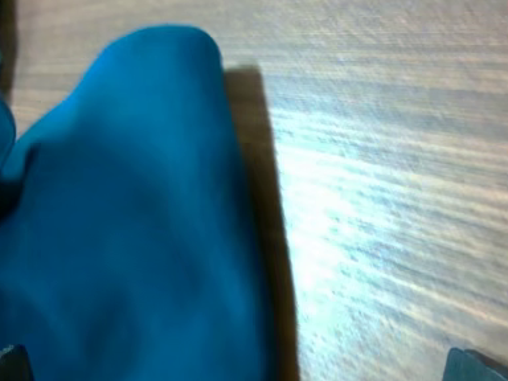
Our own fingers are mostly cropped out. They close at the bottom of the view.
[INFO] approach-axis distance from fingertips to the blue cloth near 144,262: 58 mm
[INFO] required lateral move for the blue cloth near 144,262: left
